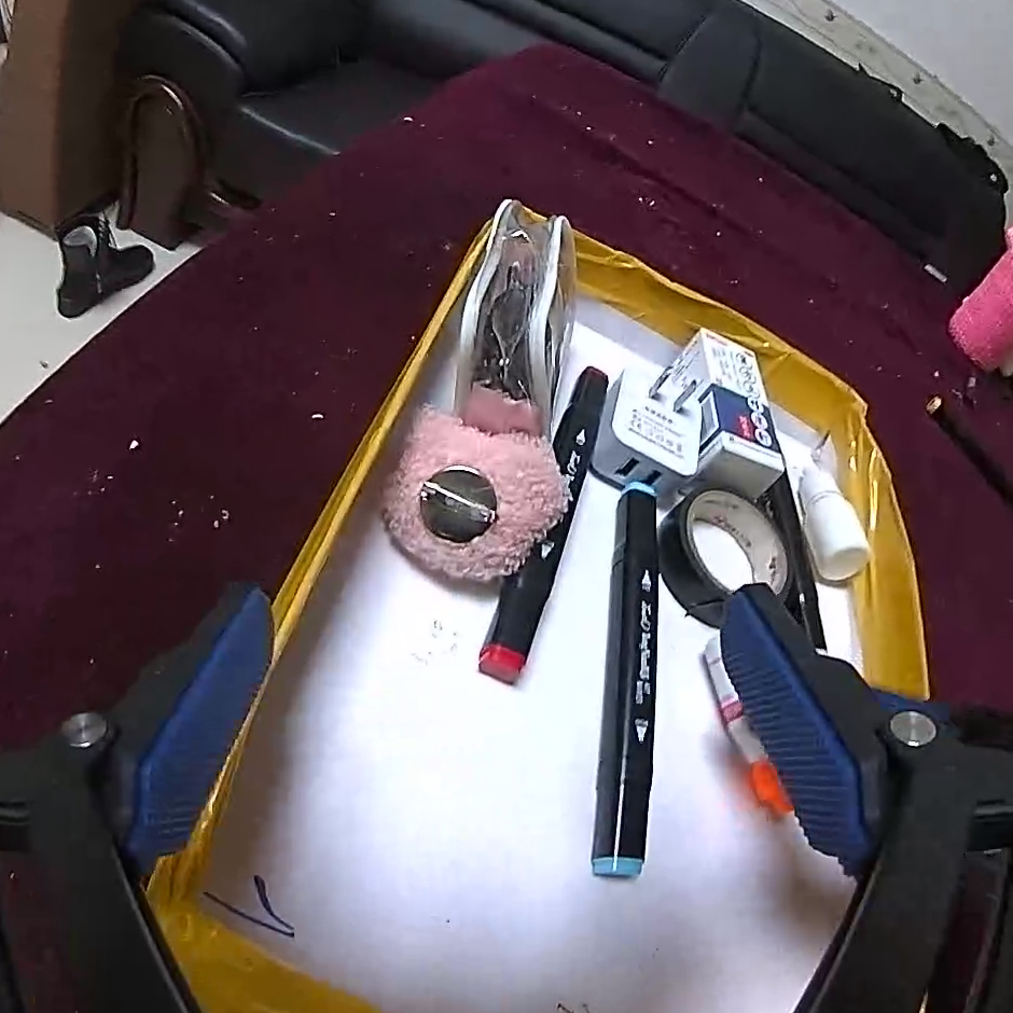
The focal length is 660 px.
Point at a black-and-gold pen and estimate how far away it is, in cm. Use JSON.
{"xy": [986, 462], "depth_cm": 42.8}
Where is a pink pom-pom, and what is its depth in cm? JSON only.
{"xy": [475, 505], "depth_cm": 19.6}
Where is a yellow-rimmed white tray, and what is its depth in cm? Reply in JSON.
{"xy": [338, 505], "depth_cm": 16.8}
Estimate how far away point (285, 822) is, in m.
0.14
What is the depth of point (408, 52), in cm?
133.9
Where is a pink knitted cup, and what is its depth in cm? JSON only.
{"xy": [1008, 309], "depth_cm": 52.8}
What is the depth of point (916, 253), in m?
1.42
